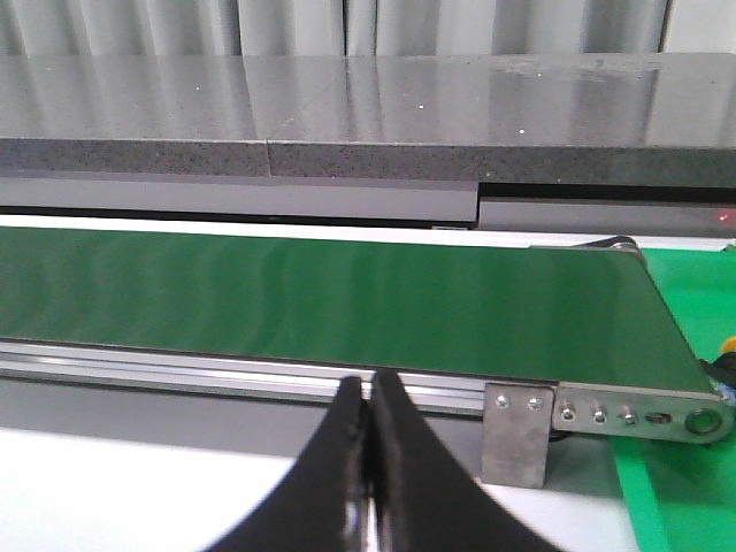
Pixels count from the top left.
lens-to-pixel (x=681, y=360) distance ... 0.300 m.
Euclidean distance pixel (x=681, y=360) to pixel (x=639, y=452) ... 0.053 m.
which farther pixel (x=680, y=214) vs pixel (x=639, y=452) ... Pixel (x=680, y=214).
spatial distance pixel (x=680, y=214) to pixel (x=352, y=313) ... 0.417 m.
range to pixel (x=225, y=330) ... 0.336 m.
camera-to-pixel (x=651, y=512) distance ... 0.264 m.
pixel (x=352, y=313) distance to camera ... 0.350 m.
